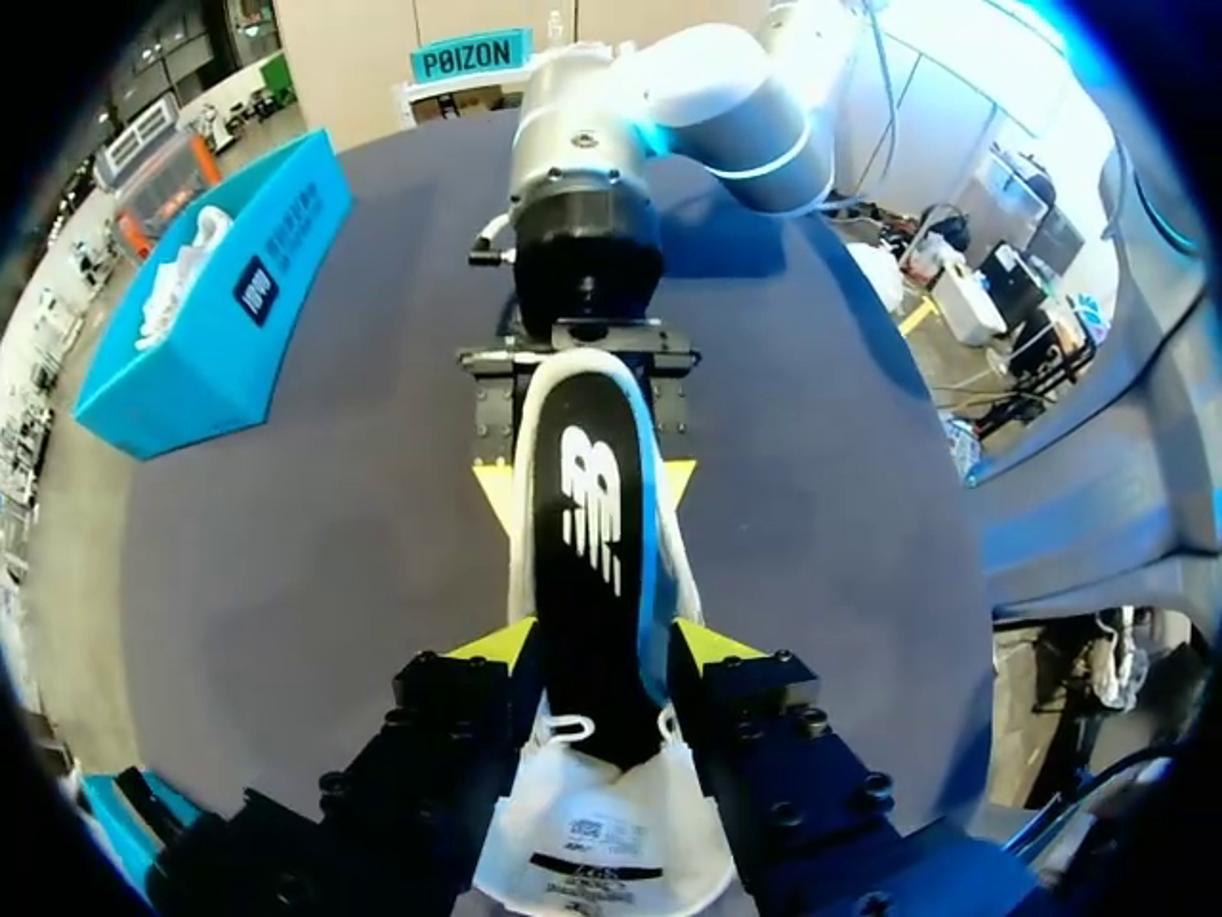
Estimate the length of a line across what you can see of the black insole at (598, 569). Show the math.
Actual size ≈ 4.2 cm
Opposite edges: (534, 573), (639, 568)
Size in the image = sqrt((639 - 534)^2 + (573 - 568)^2) = 105 px
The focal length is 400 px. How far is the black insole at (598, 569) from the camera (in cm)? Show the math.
Distance from the camera = focal length * actual size / size in the image = 400 * 4.2 / 105 = 16.0 cm
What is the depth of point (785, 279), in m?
0.350
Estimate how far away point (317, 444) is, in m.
0.264
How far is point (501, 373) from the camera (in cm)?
20.7
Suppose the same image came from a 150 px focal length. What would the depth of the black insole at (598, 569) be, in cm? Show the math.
Distance from the camera = focal length * actual size / size in the image = 150 * 4.2 / 105 = 6.0 cm
